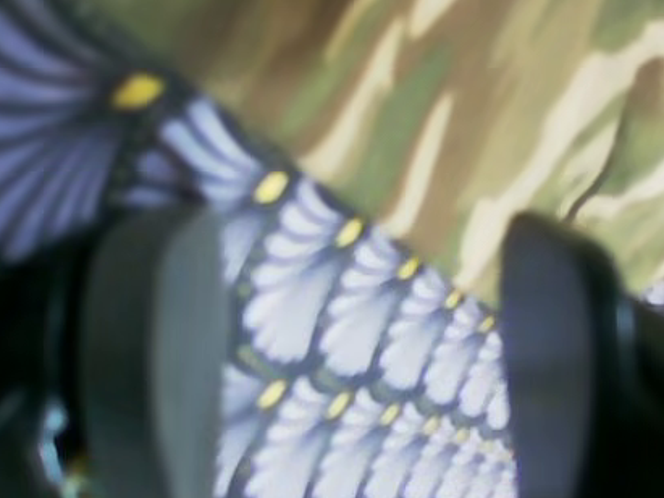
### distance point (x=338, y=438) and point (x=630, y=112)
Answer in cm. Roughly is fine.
10 centimeters

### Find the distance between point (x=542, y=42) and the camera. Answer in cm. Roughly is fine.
17 centimeters

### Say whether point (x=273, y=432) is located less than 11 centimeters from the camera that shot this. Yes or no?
no

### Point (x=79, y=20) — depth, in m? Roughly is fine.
0.09 meters

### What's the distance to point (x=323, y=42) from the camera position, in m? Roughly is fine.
0.12 meters

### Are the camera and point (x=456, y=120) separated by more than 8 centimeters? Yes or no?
yes

